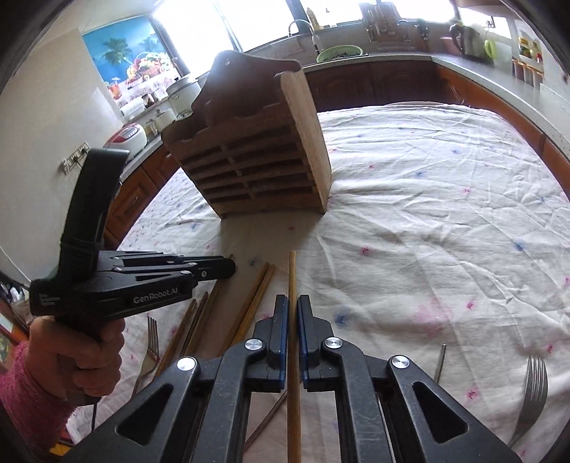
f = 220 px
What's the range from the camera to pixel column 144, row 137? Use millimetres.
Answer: 1015 mm.
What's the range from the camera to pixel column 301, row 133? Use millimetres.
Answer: 160 mm.
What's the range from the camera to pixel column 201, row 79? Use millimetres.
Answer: 1638 mm.
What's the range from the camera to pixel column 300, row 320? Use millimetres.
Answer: 98 mm.
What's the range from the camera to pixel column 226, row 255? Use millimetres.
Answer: 227 mm.
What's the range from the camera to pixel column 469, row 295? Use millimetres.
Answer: 115 mm.
